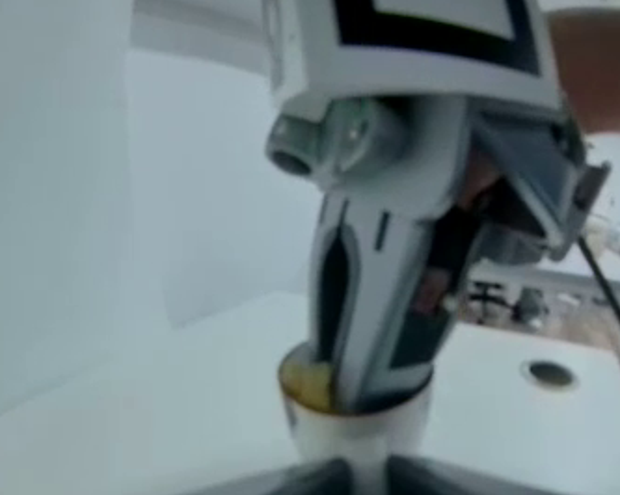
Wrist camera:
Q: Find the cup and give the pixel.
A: (362, 434)
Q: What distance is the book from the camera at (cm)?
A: I don't see the book anywhere in the frame.
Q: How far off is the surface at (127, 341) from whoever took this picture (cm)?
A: 36.2 centimeters
